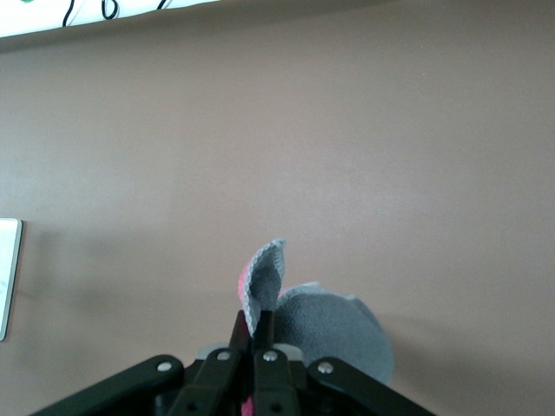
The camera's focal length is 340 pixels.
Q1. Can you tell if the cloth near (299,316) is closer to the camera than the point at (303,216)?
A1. yes

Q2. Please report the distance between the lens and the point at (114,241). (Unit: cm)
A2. 58.6cm from the camera.

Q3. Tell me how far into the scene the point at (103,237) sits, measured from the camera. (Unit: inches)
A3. It's 23.4in away.

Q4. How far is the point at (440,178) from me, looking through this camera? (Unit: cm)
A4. The point at (440,178) sits about 42.8cm away.

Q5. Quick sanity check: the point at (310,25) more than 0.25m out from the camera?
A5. yes

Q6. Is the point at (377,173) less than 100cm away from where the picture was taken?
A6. yes

